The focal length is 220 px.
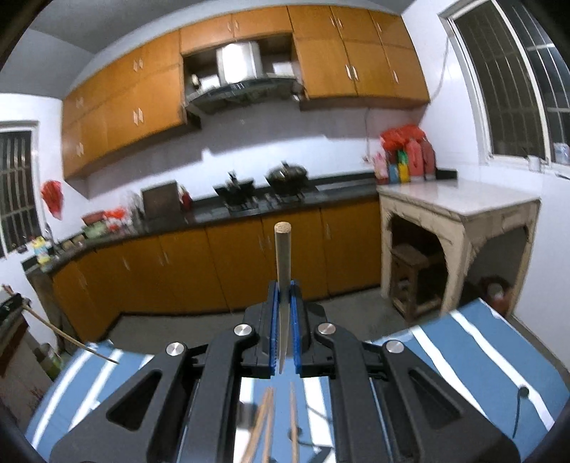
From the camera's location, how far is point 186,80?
1.326 meters

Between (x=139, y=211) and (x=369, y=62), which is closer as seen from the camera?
(x=369, y=62)

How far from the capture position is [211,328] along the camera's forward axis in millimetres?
1427

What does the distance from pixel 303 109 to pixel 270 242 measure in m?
1.155

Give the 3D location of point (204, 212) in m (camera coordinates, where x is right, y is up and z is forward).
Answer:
(-0.622, 0.148, 1.623)

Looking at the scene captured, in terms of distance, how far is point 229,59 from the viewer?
4.184 feet

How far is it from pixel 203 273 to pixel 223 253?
8.91 inches

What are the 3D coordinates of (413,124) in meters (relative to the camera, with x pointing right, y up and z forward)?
(1.237, 1.025, 1.673)

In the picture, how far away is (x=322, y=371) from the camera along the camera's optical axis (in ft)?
0.217

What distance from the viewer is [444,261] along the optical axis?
101.7cm

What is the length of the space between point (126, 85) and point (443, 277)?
2971 millimetres

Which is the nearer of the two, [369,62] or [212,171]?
[369,62]

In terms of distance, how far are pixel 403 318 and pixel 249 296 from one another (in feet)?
3.532

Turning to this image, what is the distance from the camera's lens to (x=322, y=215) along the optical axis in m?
1.377

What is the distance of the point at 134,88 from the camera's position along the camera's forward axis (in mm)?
1214

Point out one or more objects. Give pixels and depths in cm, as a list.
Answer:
- stone side table (459,199): 71.8 cm

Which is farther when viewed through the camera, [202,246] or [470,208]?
[202,246]

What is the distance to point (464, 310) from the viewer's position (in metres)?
0.402
